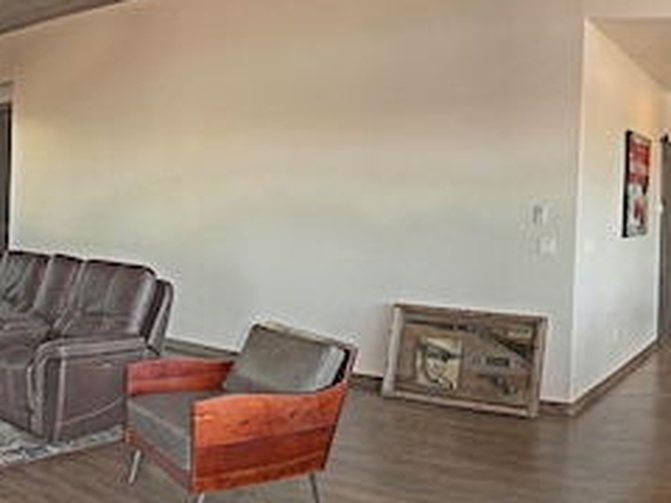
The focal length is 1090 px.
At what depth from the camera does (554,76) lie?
7.09 metres

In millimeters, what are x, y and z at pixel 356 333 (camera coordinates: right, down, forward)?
(132, 583, 7901)

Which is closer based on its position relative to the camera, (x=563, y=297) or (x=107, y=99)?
(x=563, y=297)

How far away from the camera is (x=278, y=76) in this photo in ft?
27.1

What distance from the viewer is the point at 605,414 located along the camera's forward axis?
7291 mm

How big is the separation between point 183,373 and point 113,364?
3.08ft

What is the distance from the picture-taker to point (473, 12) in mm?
7298

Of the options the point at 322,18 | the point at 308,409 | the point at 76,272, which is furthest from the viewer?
the point at 322,18

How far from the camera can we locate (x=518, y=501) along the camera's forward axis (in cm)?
513

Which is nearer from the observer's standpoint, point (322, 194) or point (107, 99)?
point (322, 194)

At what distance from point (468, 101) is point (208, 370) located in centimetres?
310

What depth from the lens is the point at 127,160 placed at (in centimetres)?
967

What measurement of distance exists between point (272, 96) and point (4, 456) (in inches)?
154

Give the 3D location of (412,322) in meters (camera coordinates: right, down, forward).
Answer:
(0.50, 0.48, 7.56)

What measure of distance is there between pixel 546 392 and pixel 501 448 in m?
1.13

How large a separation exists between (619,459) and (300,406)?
223 centimetres

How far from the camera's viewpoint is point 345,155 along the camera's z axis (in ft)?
26.0

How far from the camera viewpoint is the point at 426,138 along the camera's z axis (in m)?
7.56

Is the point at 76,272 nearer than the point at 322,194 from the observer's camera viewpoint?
Yes

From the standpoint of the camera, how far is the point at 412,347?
7515mm

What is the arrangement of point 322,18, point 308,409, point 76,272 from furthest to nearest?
point 322,18
point 76,272
point 308,409

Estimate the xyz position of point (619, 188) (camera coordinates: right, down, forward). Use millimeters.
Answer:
(2028, -465, 8389)

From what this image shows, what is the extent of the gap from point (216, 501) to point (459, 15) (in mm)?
3907
